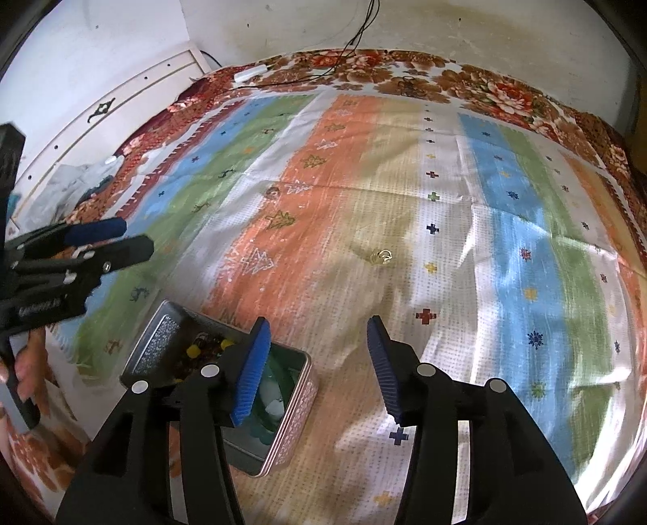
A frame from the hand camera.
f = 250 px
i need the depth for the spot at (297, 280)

262 mm

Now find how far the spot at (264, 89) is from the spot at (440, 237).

770 mm

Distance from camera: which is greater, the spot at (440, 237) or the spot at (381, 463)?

the spot at (440, 237)

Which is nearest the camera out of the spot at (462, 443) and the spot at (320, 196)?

the spot at (462, 443)

